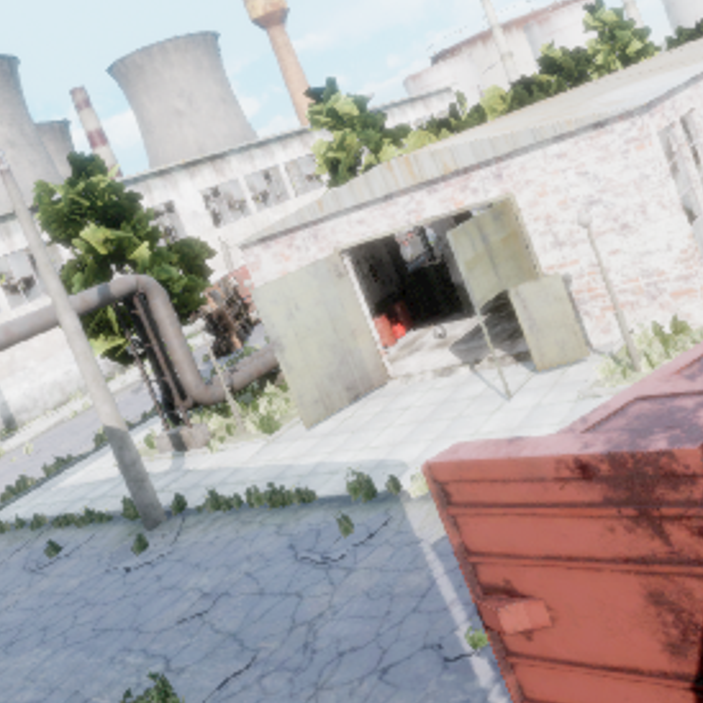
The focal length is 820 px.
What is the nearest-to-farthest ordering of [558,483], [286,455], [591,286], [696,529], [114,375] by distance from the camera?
[696,529]
[558,483]
[591,286]
[286,455]
[114,375]

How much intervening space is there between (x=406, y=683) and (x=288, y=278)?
12786 mm

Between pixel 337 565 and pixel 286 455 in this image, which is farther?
pixel 286 455

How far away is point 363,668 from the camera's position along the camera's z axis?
11209 mm

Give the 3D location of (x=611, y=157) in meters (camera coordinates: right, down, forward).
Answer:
(5.69, -4.24, 16.96)

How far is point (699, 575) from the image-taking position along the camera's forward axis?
6.44 metres

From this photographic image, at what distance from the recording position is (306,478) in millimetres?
18748

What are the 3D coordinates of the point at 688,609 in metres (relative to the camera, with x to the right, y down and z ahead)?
(2.68, 1.98, 6.64)

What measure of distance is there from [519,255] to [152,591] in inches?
402

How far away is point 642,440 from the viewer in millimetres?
6405

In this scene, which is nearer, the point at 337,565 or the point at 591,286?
the point at 337,565

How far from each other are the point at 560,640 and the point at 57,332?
39.6 m

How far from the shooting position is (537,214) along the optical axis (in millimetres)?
18533

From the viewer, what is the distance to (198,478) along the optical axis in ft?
72.4

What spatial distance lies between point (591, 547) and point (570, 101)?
18.4m

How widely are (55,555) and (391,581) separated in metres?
10.8

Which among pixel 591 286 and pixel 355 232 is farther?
pixel 355 232

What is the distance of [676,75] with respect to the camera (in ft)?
69.2

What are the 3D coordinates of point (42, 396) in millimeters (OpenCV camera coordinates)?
(-14813, 1766, 42600)

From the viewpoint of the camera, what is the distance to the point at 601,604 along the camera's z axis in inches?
284

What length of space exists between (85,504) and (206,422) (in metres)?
4.06

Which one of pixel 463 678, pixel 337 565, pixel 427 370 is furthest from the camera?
pixel 427 370

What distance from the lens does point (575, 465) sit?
672 centimetres
